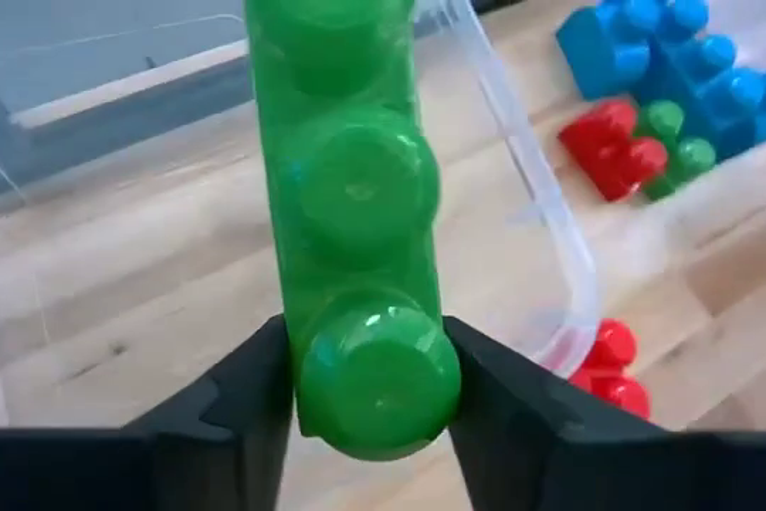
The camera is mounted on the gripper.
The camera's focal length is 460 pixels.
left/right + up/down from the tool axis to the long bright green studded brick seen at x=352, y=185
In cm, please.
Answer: 0.6 left, 4.0 up
